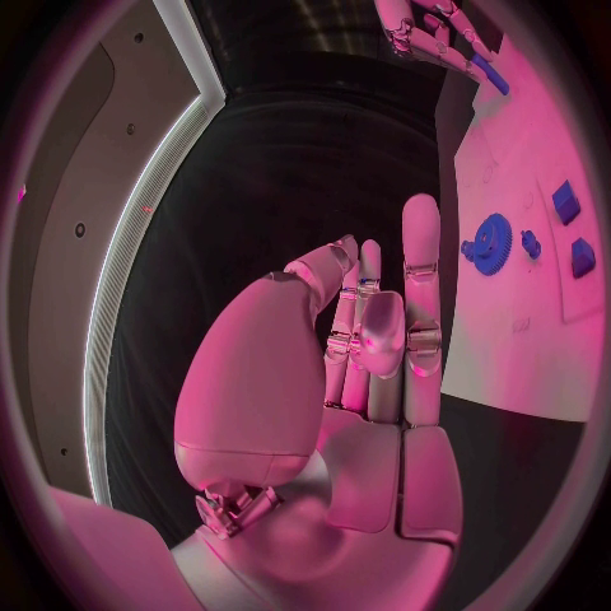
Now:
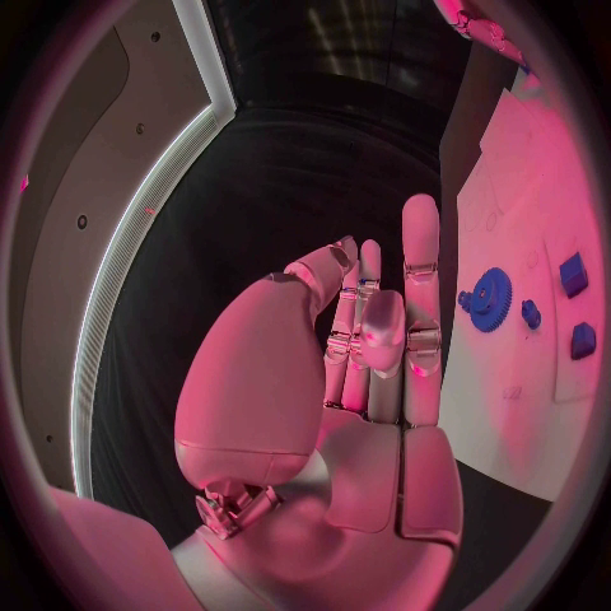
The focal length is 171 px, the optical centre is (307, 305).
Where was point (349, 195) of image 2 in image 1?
[346, 168]
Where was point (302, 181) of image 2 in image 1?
[298, 159]
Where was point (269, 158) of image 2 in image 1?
[263, 140]
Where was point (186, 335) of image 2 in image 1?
[193, 324]
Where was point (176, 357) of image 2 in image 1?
[184, 347]
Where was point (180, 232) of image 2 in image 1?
[178, 224]
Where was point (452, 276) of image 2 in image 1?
[454, 232]
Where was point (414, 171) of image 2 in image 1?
[410, 140]
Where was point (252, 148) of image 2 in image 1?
[245, 133]
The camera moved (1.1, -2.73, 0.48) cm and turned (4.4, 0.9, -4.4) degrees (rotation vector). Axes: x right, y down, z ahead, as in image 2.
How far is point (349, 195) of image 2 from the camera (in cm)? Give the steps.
Match in image 1: (346, 168)
Lens distortion: too large to triangulate
Depth by eye: about 64.5 cm
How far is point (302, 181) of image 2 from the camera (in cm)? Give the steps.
Match in image 1: (298, 159)
Lens distortion: too large to triangulate
Depth by eye: about 70.7 cm
